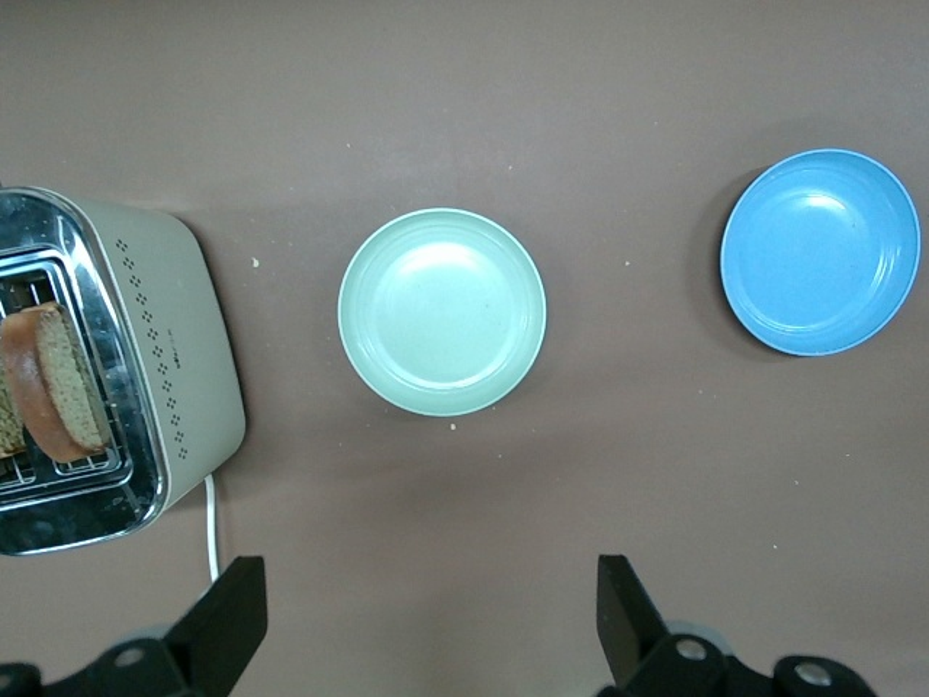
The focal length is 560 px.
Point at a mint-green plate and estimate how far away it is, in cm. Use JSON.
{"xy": [443, 311], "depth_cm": 55.5}
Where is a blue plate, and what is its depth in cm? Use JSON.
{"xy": [820, 251], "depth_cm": 55.0}
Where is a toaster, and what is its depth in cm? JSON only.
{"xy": [161, 365], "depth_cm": 41.3}
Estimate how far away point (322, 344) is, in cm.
56.2
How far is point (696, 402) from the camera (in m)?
0.581
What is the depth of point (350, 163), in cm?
53.6
